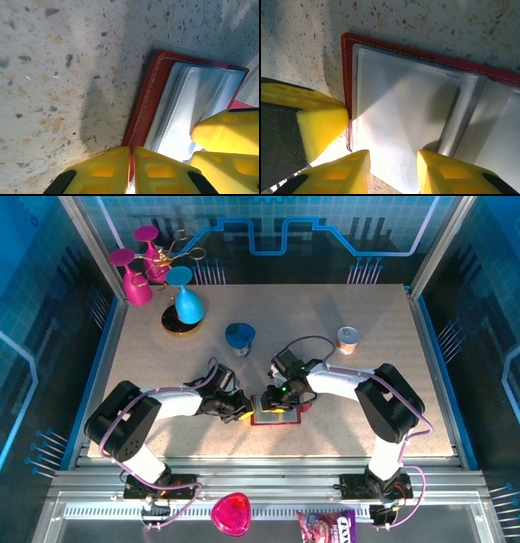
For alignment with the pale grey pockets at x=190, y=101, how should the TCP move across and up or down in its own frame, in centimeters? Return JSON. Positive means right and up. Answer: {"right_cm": 3.8, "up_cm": 2.4}
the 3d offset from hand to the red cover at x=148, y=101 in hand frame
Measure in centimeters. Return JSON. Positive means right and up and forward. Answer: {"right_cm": 0.8, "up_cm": 3.4, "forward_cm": 0.4}
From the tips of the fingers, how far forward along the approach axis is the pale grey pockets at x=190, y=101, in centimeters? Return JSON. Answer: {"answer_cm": 2.3}
